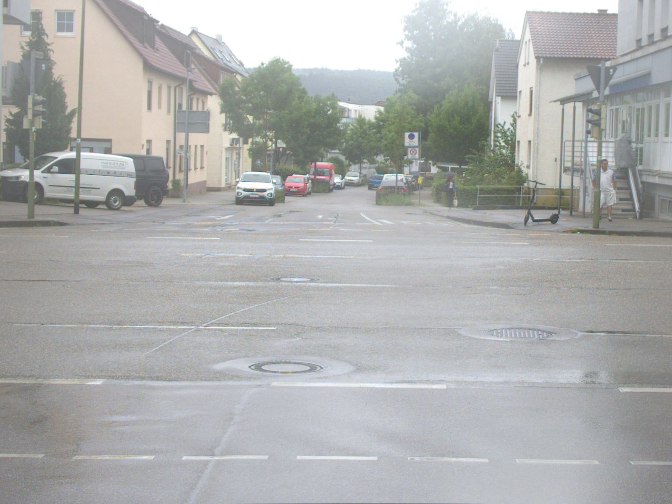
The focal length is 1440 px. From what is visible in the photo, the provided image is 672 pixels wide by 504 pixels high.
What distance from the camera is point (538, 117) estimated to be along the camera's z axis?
78.2m

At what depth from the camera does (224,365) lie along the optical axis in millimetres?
13652

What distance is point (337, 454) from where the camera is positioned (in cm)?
935

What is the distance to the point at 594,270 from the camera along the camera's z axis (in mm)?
22989

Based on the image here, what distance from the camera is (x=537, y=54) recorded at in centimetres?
7925

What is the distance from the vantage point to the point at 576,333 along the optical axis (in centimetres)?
1607

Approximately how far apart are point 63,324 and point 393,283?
6.00m

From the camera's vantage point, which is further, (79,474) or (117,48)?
(117,48)

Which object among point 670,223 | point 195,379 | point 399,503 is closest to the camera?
point 399,503

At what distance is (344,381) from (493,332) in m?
3.38

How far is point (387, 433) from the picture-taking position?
1025cm

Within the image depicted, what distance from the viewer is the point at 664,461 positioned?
31.0 ft

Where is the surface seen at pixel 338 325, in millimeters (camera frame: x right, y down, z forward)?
(26, 832, 16370)

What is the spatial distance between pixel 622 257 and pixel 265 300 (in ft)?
29.4

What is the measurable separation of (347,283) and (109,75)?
47020mm

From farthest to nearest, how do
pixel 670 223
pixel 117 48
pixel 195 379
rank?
pixel 117 48, pixel 670 223, pixel 195 379

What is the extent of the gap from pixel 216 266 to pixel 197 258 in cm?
150

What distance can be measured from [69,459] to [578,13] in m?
71.2

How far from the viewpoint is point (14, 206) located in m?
40.6

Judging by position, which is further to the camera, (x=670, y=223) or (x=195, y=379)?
(x=670, y=223)

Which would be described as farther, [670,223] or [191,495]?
[670,223]

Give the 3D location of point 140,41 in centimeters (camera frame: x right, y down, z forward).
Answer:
(-894, -956, 6575)

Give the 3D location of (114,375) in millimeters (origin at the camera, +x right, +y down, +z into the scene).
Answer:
(-2009, 1112, 13101)
